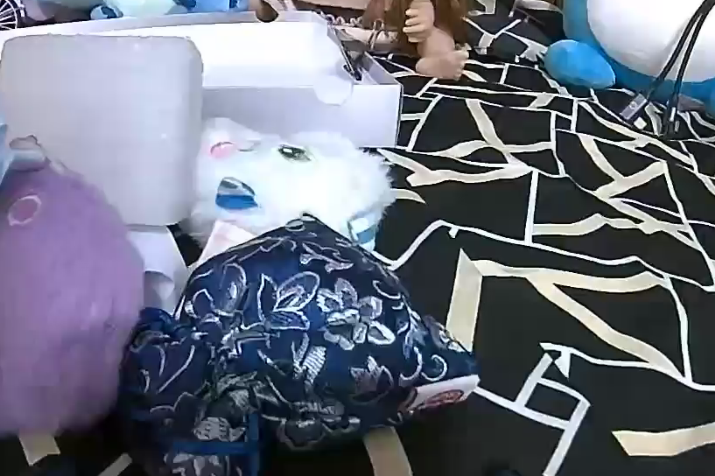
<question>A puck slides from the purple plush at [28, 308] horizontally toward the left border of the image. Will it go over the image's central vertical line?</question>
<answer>No.</answer>
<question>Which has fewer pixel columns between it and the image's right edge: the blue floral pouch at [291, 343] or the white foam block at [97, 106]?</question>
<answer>The blue floral pouch.</answer>
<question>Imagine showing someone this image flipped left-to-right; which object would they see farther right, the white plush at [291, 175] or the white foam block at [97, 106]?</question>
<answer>The white foam block.</answer>
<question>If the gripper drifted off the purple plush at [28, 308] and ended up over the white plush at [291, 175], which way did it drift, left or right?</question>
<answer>Right.</answer>
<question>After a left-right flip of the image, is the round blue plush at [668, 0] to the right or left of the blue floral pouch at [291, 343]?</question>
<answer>Left.</answer>
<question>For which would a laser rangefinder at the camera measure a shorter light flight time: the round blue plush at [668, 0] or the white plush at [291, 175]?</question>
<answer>The white plush.</answer>
